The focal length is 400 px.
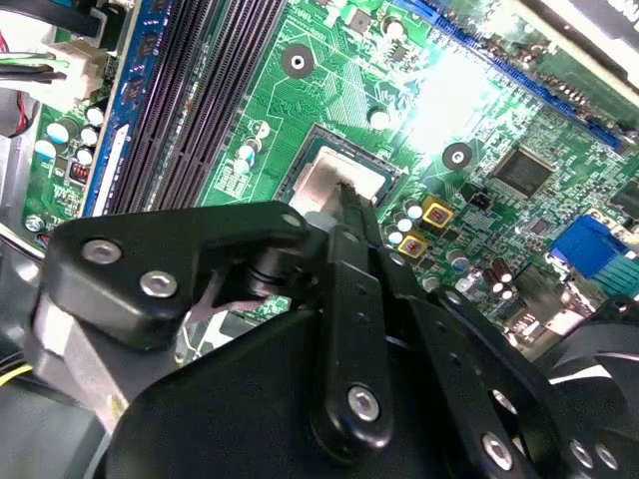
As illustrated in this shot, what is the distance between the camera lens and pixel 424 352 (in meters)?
0.09

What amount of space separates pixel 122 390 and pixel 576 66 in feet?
0.36

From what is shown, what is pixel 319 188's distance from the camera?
16.6 cm

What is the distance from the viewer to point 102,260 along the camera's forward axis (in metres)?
0.07

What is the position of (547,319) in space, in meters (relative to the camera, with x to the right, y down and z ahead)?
(0.100, 0.036, 0.170)

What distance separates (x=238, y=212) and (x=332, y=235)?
0.103 feet

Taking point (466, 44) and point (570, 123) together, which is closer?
point (466, 44)

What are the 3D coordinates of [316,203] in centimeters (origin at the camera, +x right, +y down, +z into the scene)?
(-0.1, -1.4, 17.0)

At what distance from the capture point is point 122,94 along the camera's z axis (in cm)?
12.4

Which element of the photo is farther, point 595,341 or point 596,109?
point 595,341

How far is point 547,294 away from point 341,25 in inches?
5.67

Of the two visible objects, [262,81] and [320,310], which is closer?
[320,310]

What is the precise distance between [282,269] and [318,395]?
0.05m

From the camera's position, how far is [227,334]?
0.19 metres

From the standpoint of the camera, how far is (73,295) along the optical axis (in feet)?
0.23

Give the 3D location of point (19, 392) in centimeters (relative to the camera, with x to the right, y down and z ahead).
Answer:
(-17.3, 9.1, 22.7)

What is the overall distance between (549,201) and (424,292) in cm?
9.3

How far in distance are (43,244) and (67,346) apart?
0.426 feet

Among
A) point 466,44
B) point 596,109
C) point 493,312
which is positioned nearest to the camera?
point 596,109

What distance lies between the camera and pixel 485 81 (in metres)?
0.15

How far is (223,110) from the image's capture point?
150 millimetres

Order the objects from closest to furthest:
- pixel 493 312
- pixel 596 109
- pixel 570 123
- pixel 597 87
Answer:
pixel 597 87, pixel 596 109, pixel 570 123, pixel 493 312

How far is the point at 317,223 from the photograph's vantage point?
5.41 inches
